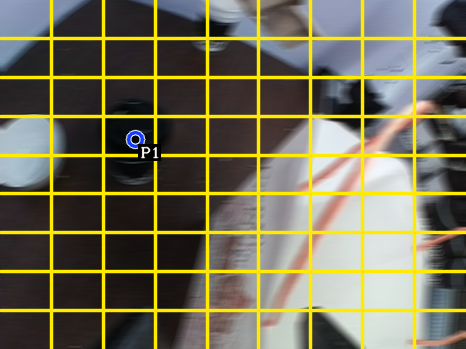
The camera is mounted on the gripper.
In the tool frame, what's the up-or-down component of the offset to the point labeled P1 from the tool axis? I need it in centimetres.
up by 1.8
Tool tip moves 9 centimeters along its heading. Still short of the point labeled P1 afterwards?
yes
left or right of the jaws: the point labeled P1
left
